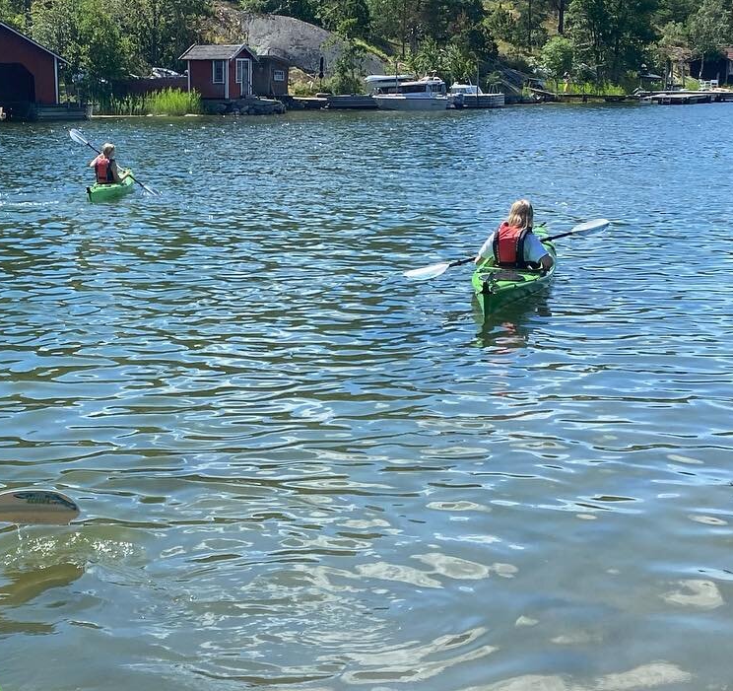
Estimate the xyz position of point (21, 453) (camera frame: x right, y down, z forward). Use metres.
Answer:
(-3.04, 0.95, 10.03)

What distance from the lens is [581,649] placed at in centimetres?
675

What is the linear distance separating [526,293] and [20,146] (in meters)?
37.2

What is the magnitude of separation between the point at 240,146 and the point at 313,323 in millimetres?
36453

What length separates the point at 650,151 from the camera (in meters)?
49.8

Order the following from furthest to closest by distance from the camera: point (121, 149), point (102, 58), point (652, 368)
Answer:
point (102, 58) → point (121, 149) → point (652, 368)

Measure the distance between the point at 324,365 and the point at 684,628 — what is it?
6907 millimetres

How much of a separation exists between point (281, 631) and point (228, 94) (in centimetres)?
7613

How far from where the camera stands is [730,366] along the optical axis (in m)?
13.6

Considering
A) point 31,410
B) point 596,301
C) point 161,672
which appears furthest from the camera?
point 596,301

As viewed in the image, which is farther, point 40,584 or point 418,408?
point 418,408

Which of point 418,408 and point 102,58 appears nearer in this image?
point 418,408

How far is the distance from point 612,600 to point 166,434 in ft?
15.7

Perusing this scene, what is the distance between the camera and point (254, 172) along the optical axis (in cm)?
3877

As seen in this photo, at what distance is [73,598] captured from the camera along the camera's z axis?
24.0 ft

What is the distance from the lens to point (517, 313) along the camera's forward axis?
1628 centimetres

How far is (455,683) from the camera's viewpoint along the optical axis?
633 centimetres

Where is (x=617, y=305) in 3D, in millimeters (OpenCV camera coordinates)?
(3562, -557, 17217)

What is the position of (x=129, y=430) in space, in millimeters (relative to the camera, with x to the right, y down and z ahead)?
(-2217, 790, 10771)

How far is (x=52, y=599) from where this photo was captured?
730 centimetres

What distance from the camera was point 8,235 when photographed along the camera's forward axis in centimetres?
2378

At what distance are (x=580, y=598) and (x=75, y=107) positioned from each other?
67.7 metres

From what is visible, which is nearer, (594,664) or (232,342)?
(594,664)
